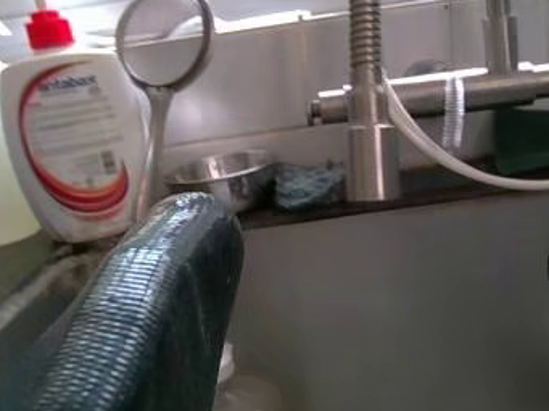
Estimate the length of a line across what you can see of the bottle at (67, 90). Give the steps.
Actual span ~ 15.9 cm
Opposite edges: (55, 10), (90, 238)
Apparent span = sqrt((90 - 55)**2 + (238 - 10)**2) = 231 px
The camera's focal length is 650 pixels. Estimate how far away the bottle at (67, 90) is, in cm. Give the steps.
Distance from the camera = focal length * actual span / apparent span = 650 * 15.9 / 231 = 44.7 cm
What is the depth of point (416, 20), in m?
0.485
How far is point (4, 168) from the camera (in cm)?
46.2
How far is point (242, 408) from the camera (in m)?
0.425
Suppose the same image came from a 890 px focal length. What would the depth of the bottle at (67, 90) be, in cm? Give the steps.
Distance from the camera = focal length * actual span / apparent span = 890 * 15.9 / 231 = 61.3 cm
